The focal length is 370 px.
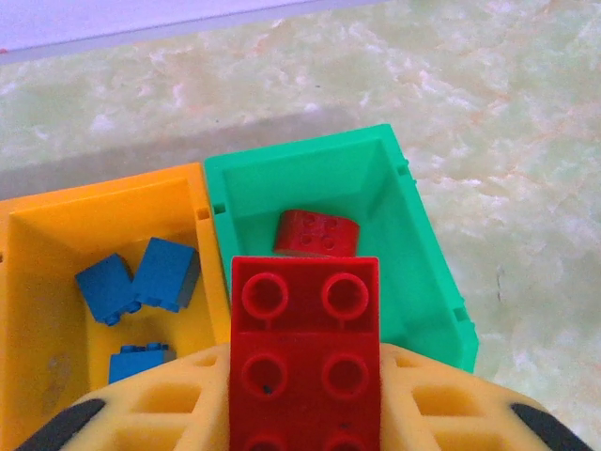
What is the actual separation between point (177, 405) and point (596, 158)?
393 millimetres

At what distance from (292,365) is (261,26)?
1.198ft

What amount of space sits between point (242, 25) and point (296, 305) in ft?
1.18

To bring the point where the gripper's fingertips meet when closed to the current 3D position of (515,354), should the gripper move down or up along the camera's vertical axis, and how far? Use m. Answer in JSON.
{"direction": "down", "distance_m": 0.064}

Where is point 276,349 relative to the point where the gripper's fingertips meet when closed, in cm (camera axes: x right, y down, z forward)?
(-0.6, -0.3, -1.7)

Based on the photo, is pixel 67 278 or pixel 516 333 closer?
pixel 67 278

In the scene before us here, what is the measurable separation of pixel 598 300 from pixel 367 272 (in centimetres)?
29.6

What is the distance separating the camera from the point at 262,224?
0.947 feet

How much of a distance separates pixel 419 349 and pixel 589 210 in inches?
7.75

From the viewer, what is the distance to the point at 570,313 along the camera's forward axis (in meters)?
0.28

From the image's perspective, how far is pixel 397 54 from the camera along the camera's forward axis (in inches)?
14.00

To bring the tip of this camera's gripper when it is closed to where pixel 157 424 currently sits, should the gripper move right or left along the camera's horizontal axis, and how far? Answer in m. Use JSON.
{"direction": "left", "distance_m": 0.023}

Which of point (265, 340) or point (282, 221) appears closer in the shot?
point (265, 340)

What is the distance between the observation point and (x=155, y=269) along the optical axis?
243 mm

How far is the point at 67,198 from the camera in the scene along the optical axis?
0.692 ft

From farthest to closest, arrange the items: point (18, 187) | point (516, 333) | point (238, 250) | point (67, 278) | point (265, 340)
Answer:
point (18, 187) → point (516, 333) → point (67, 278) → point (238, 250) → point (265, 340)

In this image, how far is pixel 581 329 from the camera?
272mm

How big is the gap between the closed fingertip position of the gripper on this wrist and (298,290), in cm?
2.2

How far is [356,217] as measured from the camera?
294 millimetres

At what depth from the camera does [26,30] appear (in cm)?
34.9

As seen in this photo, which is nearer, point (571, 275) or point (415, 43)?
point (571, 275)

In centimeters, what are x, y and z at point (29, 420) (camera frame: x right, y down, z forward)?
(-13.8, 9.9, 18.6)

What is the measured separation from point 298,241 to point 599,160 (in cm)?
28.0

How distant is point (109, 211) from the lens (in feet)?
0.75

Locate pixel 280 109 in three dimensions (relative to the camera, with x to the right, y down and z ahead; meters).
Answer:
(-0.018, -0.103, 0.330)

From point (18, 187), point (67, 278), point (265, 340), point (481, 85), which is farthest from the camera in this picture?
point (481, 85)

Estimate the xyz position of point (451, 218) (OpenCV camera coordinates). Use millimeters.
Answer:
(123, -5, 299)
